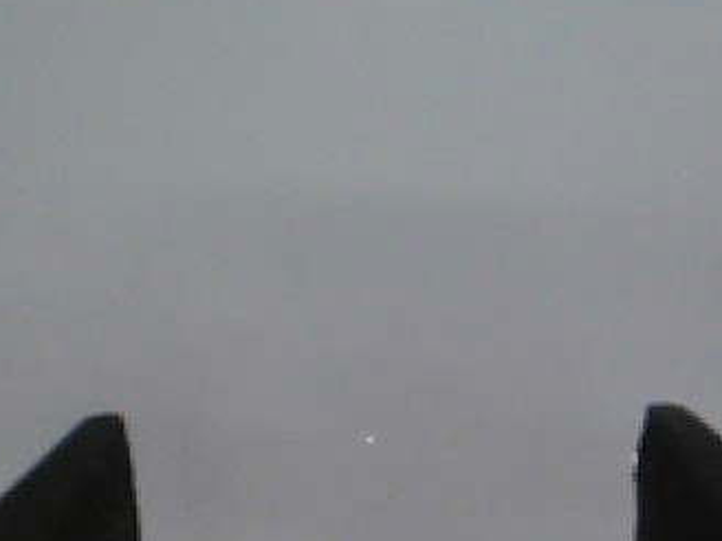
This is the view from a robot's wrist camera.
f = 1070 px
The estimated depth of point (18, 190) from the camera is 33.1 cm.
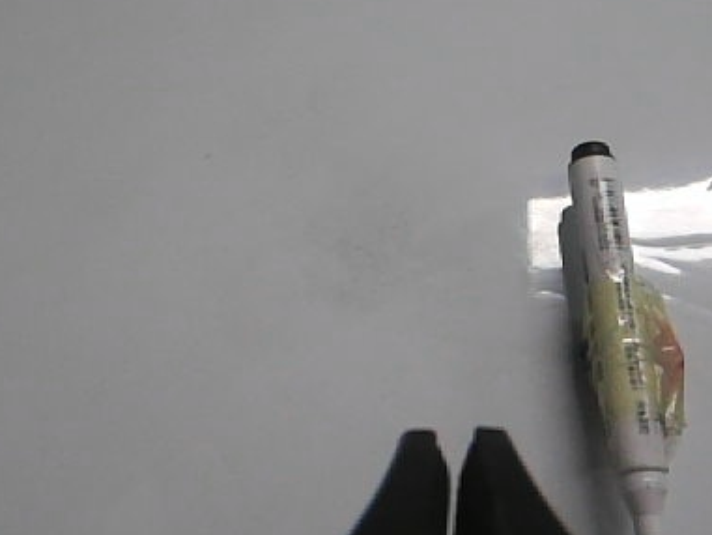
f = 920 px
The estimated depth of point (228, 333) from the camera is 30.4 cm.
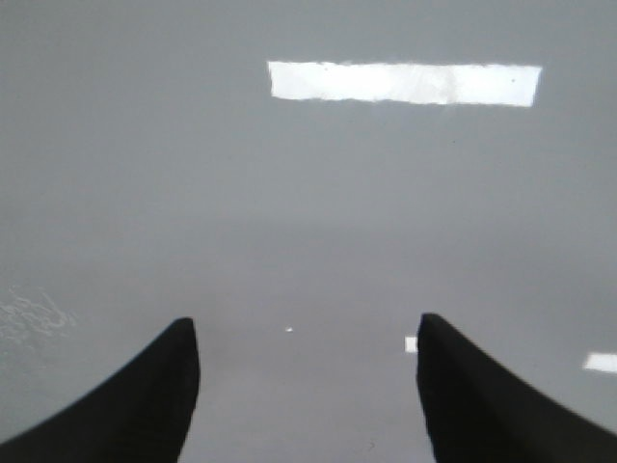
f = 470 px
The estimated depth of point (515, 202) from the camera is 30.9 cm.
